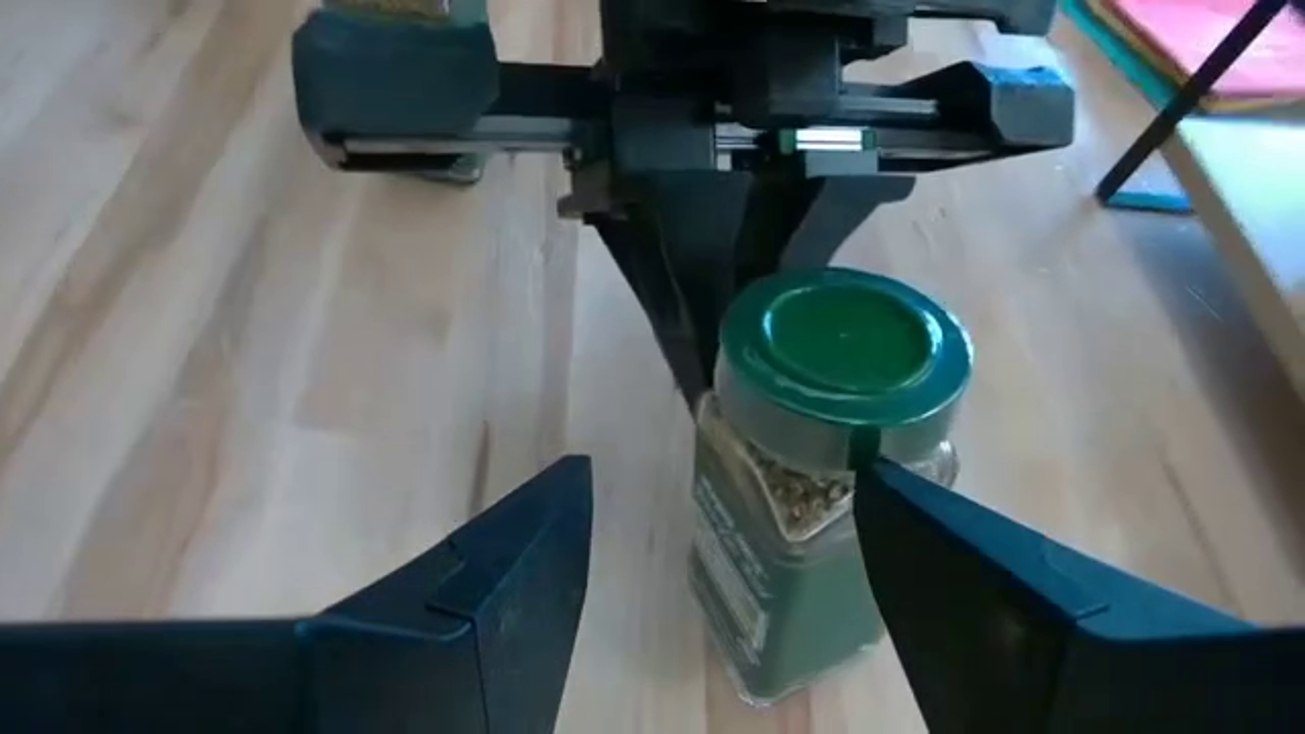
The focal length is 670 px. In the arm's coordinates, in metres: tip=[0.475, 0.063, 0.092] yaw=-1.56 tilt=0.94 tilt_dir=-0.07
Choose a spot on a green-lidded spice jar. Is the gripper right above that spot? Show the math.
Green-lidded spice jar: pixel (818, 500)
Spot straight below the gripper: (660, 621)
Gap right in the image ≈ 0.018 m
Gap up in the image ≈ 0.002 m
Image right, in the arm's axes = (cos(yaw), sin(yaw)) = (cos(-1.56), sin(-1.56)) = (0.011, -1.000)
Image up, in the arm's axes = (-sin(yaw), cos(yaw)) = (1.000, 0.011)
Move = gap right * image right + gap up * image up = 0.018 * (0.011, -1.000) + 0.002 * (1.000, 0.011) = (0.002, -0.018) m
New position = tip + move = (0.475, 0.063) + (0.002, -0.018) = (0.477, 0.045) m
Distance to move = sqrt(0.002^2 + (-0.018)^2) = 0.018 m
Lined up (within 0.02 m)? 0.018 < 0.02, so yes
